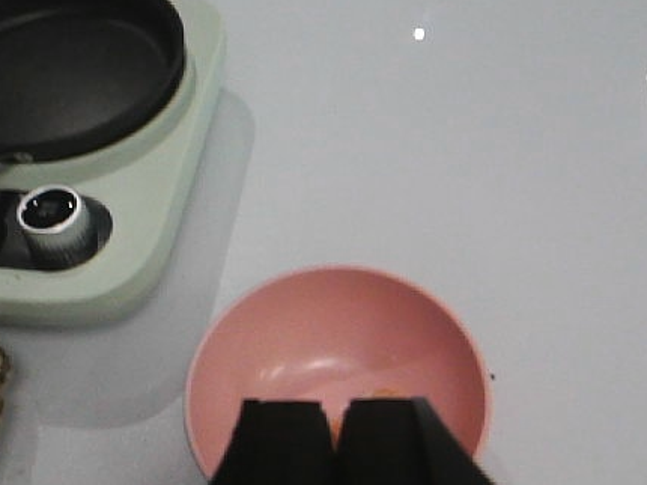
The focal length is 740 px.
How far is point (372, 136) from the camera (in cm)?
50.6
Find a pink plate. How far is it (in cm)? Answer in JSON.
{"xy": [331, 336], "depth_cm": 38.7}
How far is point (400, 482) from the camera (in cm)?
9.8
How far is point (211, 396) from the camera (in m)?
0.34
